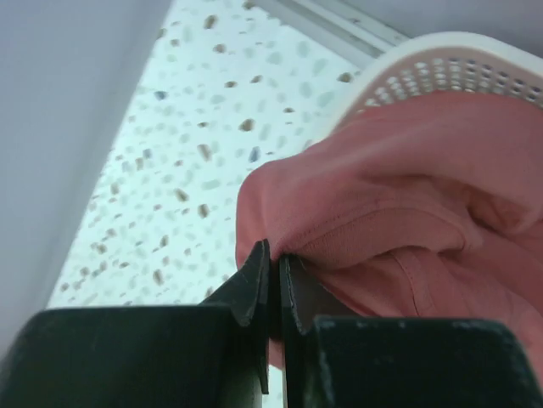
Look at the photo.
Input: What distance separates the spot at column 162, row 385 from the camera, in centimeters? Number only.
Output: 2.9
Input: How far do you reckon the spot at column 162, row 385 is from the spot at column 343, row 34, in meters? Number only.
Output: 0.391
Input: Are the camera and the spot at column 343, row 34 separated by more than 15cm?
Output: yes
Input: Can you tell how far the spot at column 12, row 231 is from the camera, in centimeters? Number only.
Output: 53.1
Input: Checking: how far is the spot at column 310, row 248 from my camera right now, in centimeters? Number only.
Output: 12.4
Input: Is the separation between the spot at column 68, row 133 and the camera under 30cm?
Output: no
